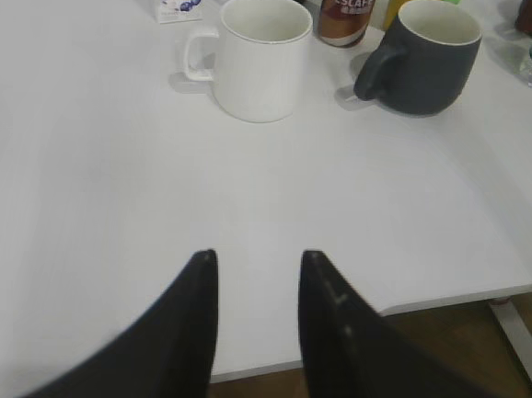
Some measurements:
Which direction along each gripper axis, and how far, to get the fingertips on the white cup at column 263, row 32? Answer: 0.9 centimetres right; 3.6 centimetres up; 35.5 centimetres forward
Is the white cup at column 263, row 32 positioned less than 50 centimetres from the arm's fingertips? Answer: yes
